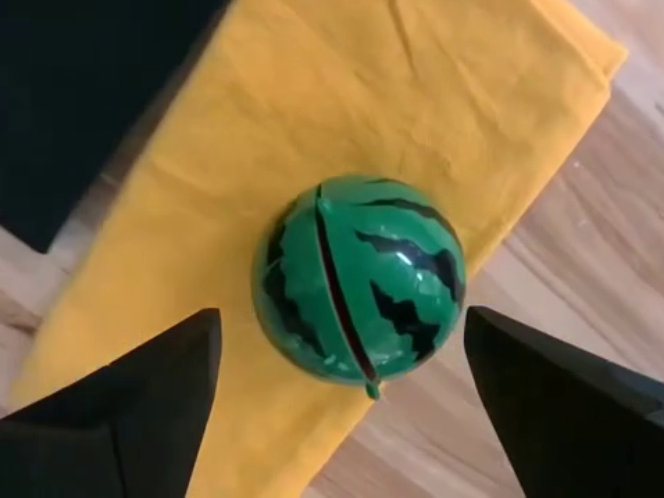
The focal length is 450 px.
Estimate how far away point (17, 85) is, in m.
0.143
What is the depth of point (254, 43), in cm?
14.0
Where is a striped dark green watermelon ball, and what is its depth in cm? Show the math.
Position in the image: (360, 278)
Opposite edges: (285, 355), (433, 207)
Size in the image = √((433 − 285)² + (355 − 207)²) = 209 px
True size ≈ 5.6 cm
Depth = focal length × true size ÷ size in the image = 450 × 5.6 ÷ 209 = 12.1 cm
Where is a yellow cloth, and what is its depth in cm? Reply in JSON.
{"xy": [441, 93], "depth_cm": 14.7}
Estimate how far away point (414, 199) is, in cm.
12.2
